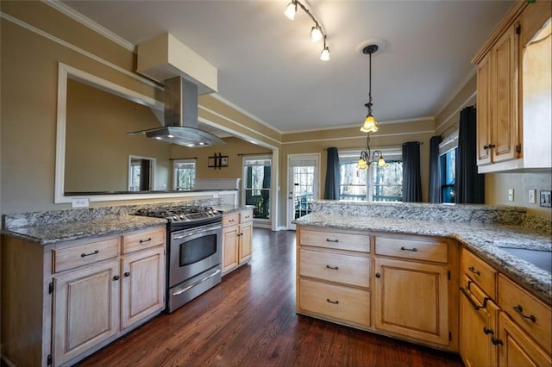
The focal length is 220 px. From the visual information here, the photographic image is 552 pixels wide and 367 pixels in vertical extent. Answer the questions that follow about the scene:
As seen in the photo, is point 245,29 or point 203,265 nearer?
point 245,29

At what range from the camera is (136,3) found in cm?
187

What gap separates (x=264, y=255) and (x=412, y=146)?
3870 mm

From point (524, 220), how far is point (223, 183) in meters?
4.45

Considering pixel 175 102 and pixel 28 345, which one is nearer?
pixel 28 345

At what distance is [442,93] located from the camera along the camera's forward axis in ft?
11.9

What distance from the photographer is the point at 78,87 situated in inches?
172

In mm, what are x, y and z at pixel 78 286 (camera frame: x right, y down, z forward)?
(-1333, 694, 1512)

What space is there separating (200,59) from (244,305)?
2.81 metres

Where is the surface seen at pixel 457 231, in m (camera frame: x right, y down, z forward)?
(1.35, 0.35, 1.67)

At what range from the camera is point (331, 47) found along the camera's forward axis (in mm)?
2428

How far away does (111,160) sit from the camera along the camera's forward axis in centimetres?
493

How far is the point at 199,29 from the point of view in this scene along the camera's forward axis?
2174 mm

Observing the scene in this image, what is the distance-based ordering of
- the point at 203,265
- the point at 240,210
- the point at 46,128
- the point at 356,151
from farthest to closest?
the point at 356,151 > the point at 240,210 > the point at 203,265 > the point at 46,128

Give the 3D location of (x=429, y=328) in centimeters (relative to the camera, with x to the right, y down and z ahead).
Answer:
(116, 109, 169)

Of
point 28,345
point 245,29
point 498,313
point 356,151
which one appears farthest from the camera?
point 356,151

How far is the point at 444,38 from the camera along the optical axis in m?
2.26

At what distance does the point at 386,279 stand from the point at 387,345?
0.52 m

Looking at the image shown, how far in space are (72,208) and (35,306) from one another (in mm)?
805

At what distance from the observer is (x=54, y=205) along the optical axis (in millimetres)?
1838

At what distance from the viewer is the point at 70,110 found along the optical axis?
4250 millimetres

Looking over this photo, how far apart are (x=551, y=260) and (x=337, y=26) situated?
7.52 ft

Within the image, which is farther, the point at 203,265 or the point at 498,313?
the point at 203,265
